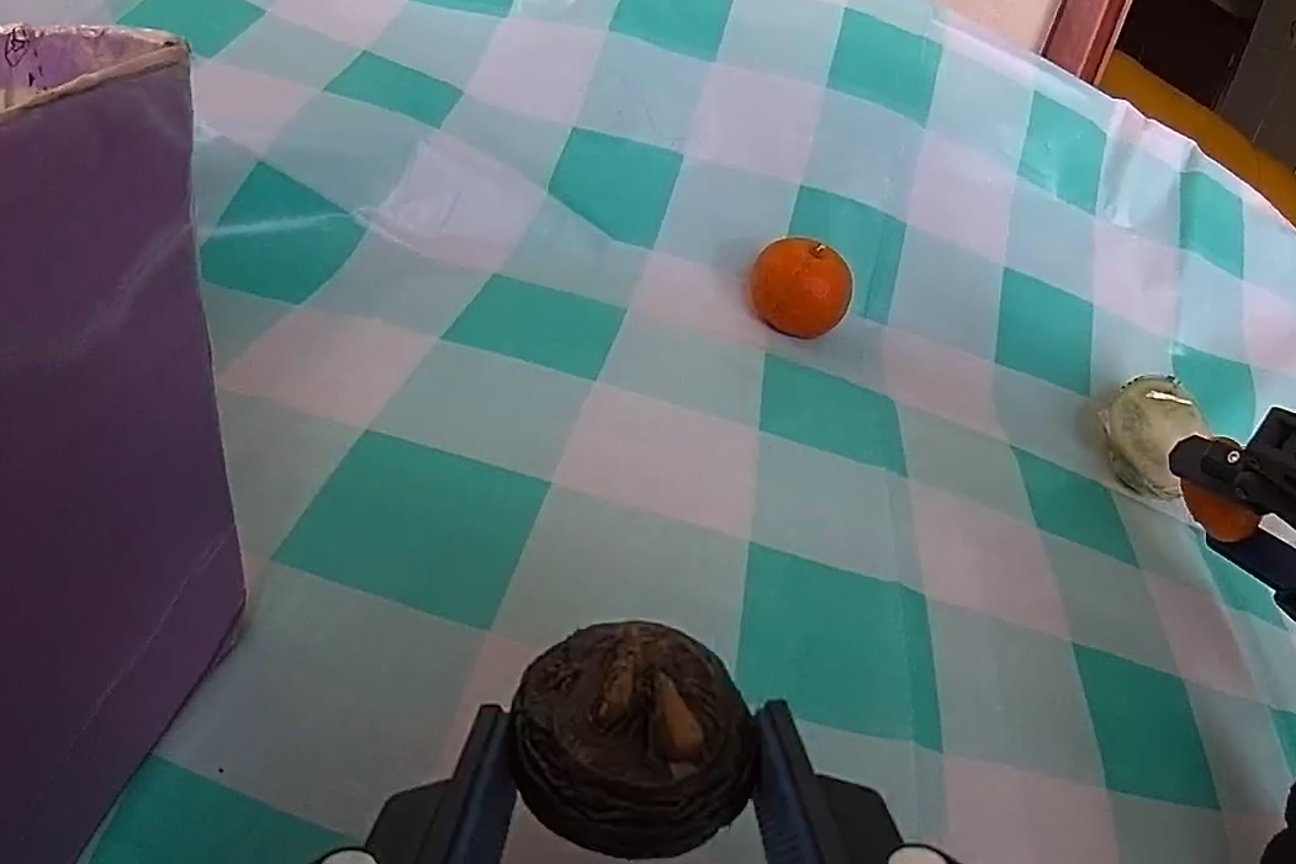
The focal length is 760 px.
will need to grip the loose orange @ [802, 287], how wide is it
I'd say 1.8 inches.

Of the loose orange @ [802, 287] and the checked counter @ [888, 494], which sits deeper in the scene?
The loose orange is farther.

